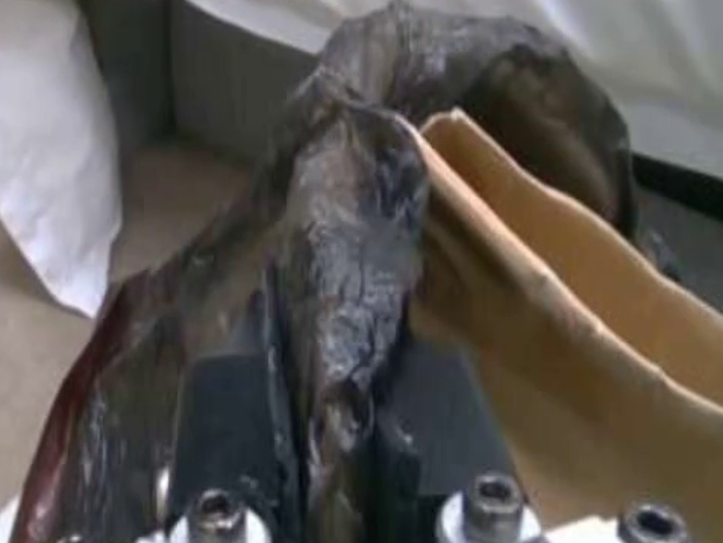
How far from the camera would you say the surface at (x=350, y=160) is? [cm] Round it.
Around 15 cm.
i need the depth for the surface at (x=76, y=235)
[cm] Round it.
Around 78 cm.
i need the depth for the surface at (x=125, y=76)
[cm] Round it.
Around 83 cm.
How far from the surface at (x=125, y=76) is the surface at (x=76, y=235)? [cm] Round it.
Around 15 cm.
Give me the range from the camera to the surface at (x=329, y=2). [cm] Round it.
Around 62 cm.
